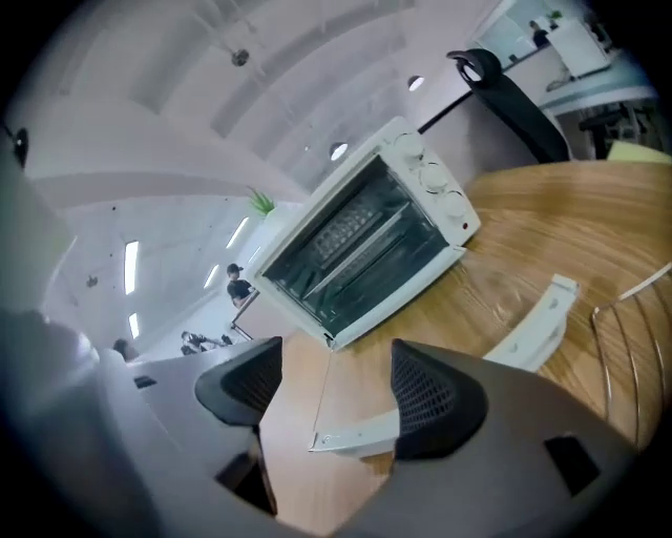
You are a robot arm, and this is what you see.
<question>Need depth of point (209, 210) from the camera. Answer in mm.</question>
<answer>3182</answer>
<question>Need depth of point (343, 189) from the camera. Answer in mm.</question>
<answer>252</answer>
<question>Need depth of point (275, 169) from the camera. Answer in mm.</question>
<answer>3994</answer>
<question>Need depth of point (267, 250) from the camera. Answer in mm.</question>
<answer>271</answer>
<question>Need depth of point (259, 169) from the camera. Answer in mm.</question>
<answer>2746</answer>
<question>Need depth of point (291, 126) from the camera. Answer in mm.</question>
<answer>3003</answer>
